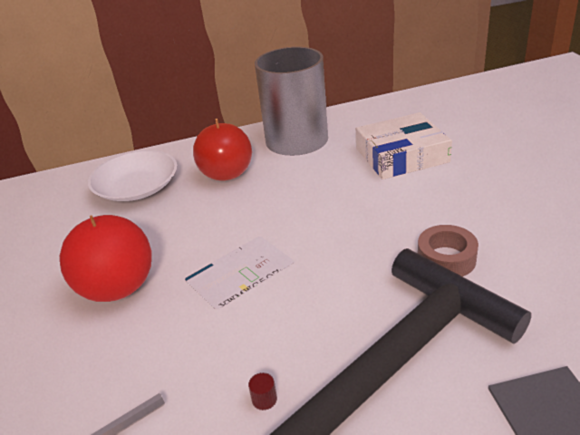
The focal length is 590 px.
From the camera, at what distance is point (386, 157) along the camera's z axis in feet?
1.993

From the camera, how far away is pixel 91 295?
1.583 ft

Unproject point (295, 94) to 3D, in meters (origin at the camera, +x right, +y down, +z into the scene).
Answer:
(0.006, -0.133, 0.636)

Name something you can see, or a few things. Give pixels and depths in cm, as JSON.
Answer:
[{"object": "box", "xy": [402, 145], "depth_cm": 62.1}, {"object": "cap", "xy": [263, 391], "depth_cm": 39.9}, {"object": "hammer", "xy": [407, 341], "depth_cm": 41.5}]

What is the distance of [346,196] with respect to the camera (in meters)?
0.606

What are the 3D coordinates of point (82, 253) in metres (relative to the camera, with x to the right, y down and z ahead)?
(-0.166, 0.029, 0.469)

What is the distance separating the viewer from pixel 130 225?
1.630 feet

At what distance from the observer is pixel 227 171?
0.624m

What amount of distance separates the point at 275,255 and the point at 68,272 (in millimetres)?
178

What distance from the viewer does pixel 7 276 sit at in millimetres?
554

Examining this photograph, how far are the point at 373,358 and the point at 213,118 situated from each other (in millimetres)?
671

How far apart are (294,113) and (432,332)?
31.3 cm

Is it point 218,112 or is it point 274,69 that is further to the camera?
point 218,112

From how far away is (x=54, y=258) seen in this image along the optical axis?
56.9cm

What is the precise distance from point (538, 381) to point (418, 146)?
0.287 meters

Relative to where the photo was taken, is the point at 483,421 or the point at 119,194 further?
the point at 119,194

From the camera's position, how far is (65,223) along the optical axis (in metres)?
0.616

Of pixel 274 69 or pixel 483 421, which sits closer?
pixel 483 421
